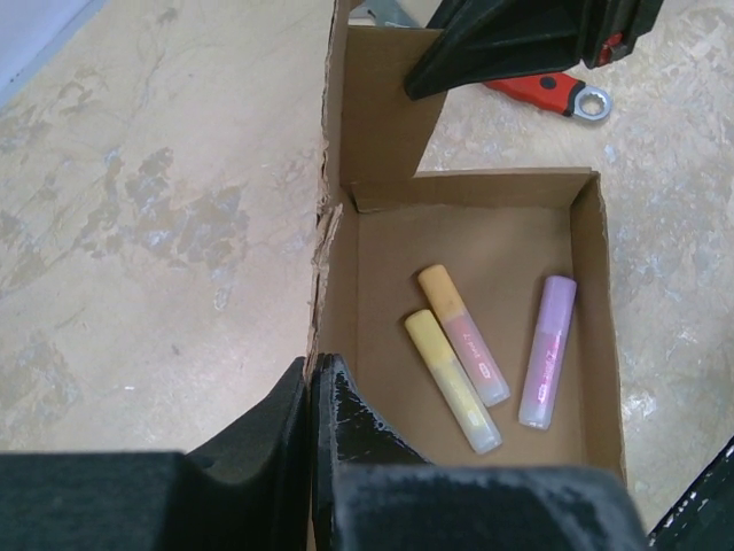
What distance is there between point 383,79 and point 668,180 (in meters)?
0.296

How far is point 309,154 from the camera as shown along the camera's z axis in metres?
0.456

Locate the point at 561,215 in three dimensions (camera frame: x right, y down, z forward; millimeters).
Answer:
(161, -50, 415)

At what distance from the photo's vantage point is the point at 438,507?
3.2 cm

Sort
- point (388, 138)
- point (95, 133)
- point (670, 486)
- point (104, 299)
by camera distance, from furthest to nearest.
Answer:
point (95, 133), point (104, 299), point (670, 486), point (388, 138)

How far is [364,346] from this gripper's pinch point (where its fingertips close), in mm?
258

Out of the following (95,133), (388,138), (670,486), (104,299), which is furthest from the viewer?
(95,133)

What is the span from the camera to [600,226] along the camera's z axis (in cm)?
37.0

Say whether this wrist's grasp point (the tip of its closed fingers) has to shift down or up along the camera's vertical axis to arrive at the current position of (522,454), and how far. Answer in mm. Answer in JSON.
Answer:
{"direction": "down", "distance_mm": 112}

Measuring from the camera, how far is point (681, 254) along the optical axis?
0.406 meters

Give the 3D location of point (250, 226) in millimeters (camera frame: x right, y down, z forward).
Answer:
(-107, -44, 446)

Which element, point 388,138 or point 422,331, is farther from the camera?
point 422,331

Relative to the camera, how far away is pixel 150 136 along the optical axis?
475 mm

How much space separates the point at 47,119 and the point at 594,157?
0.531 metres

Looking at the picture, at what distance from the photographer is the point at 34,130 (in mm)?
491

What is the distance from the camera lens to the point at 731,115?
0.425 m

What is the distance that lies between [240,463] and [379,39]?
8.03 inches

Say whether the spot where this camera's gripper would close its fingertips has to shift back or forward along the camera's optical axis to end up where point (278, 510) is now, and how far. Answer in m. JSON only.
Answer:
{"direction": "back", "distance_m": 0.079}

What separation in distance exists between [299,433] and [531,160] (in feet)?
1.280

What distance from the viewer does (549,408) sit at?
14.84 inches

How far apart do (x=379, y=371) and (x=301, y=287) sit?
0.100 meters

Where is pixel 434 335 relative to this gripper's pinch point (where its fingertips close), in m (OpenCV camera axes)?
(0.066, 0.021, 0.240)

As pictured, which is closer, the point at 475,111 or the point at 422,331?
the point at 422,331

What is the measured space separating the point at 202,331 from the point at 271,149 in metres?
0.179

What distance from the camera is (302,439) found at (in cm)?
10.7

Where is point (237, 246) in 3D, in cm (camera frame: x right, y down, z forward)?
(-11.8, -2.6, 44.3)
